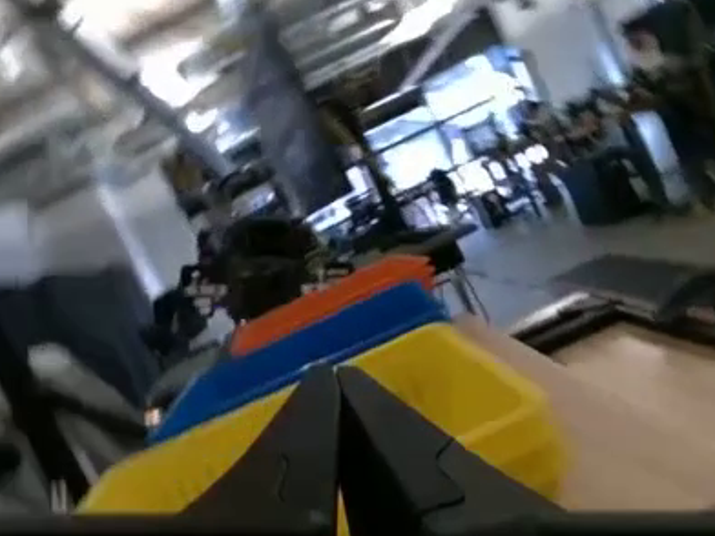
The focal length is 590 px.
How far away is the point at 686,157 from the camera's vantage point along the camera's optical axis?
4618 mm

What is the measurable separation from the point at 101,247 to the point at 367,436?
5031 mm

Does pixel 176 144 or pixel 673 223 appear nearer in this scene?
pixel 673 223

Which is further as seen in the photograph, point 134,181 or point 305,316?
point 134,181

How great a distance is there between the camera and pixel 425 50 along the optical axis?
539.9cm

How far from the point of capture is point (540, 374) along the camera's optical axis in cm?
34.9

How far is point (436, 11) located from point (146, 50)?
246.7cm

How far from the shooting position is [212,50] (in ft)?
14.819

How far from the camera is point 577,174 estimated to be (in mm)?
5175

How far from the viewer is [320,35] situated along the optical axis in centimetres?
490.7

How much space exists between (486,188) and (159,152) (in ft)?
9.486

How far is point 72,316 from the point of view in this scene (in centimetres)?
455.2

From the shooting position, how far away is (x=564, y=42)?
5.078m

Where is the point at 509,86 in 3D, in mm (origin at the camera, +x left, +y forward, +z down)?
(-1308, 5391, -1582)

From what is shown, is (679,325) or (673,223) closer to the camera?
(679,325)

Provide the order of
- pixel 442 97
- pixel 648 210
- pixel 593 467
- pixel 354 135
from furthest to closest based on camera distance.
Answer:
pixel 442 97, pixel 648 210, pixel 354 135, pixel 593 467

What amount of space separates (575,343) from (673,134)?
4502 millimetres

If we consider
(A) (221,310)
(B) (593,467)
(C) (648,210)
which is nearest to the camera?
(B) (593,467)

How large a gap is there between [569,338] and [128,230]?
4517 millimetres

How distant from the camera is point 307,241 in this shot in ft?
2.107

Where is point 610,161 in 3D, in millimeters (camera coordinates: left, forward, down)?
(-1991, 4989, -846)

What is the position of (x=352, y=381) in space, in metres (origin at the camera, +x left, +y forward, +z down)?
(0.001, 0.097, 0.019)

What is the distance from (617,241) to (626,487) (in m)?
4.516
